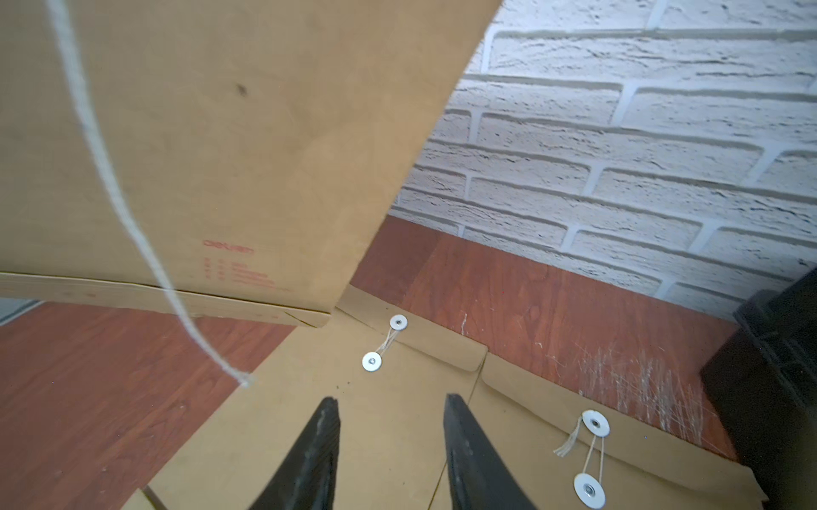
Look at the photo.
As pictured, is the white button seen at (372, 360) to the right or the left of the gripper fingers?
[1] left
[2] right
1
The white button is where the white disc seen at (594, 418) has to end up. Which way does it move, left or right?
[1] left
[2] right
1
